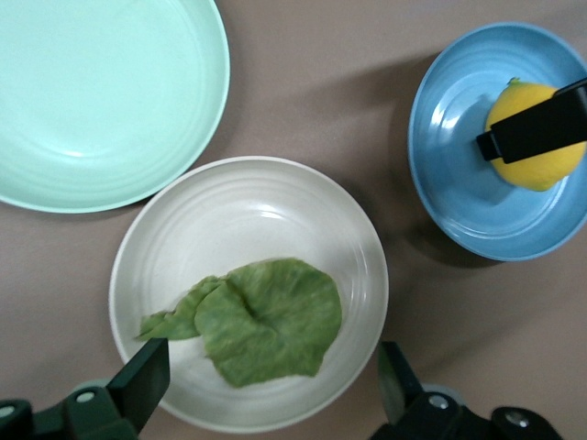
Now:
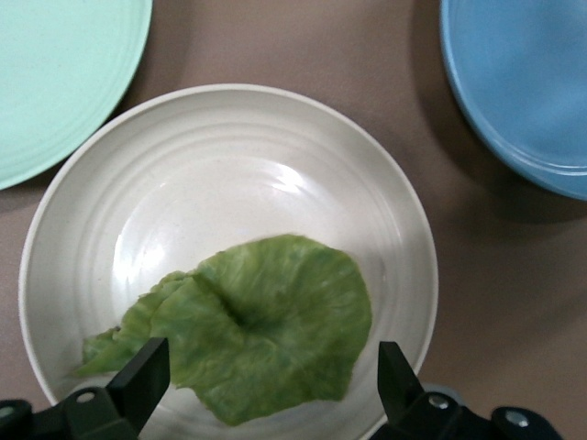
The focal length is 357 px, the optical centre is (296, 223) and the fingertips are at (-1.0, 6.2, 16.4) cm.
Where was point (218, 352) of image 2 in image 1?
[238, 334]
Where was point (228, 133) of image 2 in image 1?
[260, 184]
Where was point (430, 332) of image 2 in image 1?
[379, 333]
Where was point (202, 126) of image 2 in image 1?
[243, 179]
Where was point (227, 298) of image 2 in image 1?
[246, 297]
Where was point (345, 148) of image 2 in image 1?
[336, 204]
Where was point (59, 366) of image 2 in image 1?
[126, 333]
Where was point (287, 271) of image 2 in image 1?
[288, 283]
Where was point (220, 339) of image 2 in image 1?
[241, 325]
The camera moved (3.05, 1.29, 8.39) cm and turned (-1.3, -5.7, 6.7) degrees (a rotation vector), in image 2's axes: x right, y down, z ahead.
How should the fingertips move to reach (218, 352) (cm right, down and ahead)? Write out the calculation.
Match in image 1: (238, 334)
Lens distortion: small
Corrected for the turn = (238, 334) rotated by (1.3, 5.7, -6.7) degrees = (287, 328)
Parallax in x = 287 - 218 = 69 px
Pixels from centre = 287 - 296 = -9 px
Depth = (focal length · move right - pixels from centre · move ahead) / parallax = (357 · 3.05 - (-9) · 8.39) / 69 = (1088.85 - (-75.51)) / 69 = 1164.36 / 69 = 16.9 cm
Right of the camera = (x - centre x) · depth / focal length = (218 - 296) · 16.9 / 357 = -3.7 cm
Down from the camera = (y - centre y) · depth / focal length = (352 - 223) · 16.9 / 357 = 6.1 cm
Offset = (right, down, depth) - fingertips = (-3.7, 6.1, 16.9) - (-1.0, 6.2, 16.4) = (-2.7, -0.1, 0.5) cm
Between the fingers? maybe
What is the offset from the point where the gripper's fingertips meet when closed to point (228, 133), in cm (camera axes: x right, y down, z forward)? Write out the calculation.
Match in image 1: (260, 184)
Lens distortion: small
Corrected for the turn = (260, 184) rotated by (1.3, 5.7, -6.7) degrees = (291, 178)
Parallax in x = 291 - 228 = 63 px
Pixels from centre = 291 - 296 = -5 px
Depth = (focal length · move right - pixels from centre · move ahead) / parallax = (357 · 3.05 - (-5) · 8.39) / 63 = (1088.85 - (-41.95)) / 63 = 1130.8 / 63 = 17.9 cm
Right of the camera = (x - centre x) · depth / focal length = (228 - 296) · 17.9 / 357 = -3.4 cm
Down from the camera = (y - centre y) · depth / focal length = (133 - 223) · 17.9 / 357 = -4.5 cm
Offset = (right, down, depth) - fingertips = (-3.4, -4.5, 17.9) - (-1.0, 6.2, 16.4) = (-2.4, -10.7, 1.5) cm
Between the fingers? no
